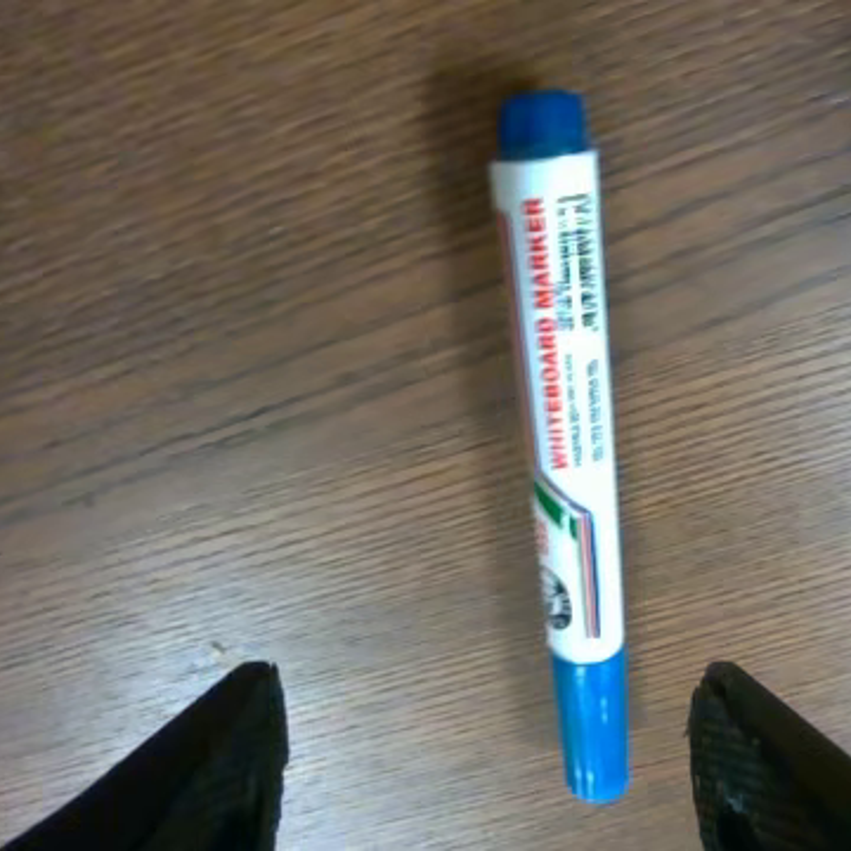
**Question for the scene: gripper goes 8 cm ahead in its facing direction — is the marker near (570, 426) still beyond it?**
Nope.

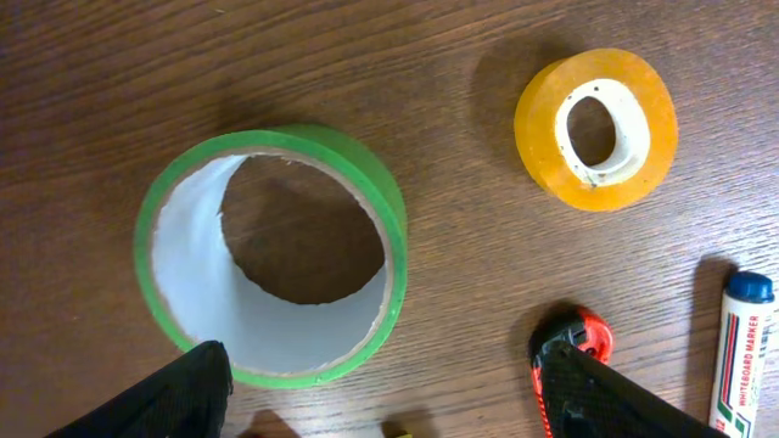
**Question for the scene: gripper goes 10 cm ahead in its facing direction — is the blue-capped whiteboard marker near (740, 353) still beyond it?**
Nope.

